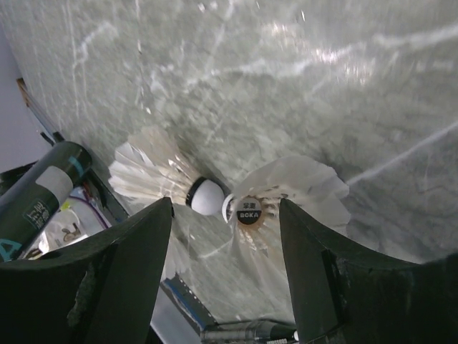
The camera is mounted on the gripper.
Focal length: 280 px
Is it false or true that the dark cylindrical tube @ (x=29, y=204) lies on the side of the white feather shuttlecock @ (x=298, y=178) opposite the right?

True

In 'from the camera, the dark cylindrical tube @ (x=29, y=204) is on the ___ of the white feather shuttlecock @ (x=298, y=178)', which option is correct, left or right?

Left

